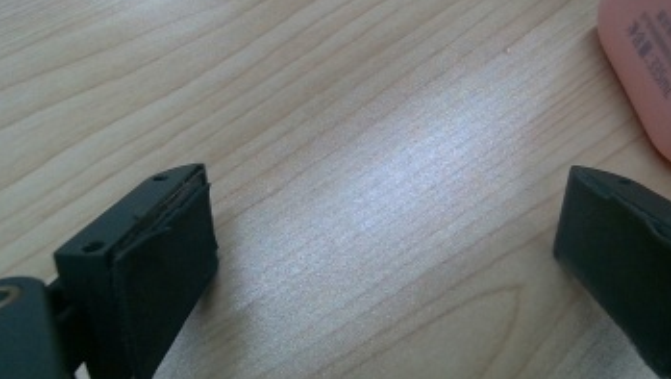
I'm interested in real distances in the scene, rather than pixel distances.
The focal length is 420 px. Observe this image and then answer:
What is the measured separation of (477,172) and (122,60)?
0.108 m

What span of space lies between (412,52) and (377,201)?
5.0 centimetres

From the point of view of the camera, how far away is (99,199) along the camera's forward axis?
108 millimetres

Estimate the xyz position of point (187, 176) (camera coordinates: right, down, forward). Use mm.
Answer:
(-28, -3, 82)

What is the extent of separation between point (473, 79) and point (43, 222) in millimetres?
120

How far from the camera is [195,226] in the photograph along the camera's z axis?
8.1 cm

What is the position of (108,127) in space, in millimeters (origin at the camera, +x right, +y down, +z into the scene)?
(-62, -17, 117)

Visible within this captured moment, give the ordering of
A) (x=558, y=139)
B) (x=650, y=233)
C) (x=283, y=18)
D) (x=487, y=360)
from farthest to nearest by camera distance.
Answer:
(x=283, y=18) > (x=558, y=139) > (x=487, y=360) > (x=650, y=233)

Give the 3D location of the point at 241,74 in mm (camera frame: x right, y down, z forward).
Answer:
(-27, -34, 124)

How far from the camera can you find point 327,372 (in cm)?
8.9

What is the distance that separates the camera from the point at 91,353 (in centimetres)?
6.5

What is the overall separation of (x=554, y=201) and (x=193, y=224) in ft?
0.282

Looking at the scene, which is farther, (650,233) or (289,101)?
(289,101)

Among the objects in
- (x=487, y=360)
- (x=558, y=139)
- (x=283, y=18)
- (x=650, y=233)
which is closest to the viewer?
(x=650, y=233)

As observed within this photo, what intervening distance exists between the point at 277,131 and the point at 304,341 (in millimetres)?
55

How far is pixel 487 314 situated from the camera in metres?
0.092

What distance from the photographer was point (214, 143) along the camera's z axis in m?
0.114

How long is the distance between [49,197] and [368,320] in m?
0.086

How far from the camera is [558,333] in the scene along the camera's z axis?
0.294 ft

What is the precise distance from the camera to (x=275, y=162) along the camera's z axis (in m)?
0.111

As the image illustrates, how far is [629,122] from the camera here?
0.113 meters

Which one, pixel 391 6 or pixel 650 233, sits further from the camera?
pixel 391 6

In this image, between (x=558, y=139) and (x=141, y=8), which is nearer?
(x=558, y=139)
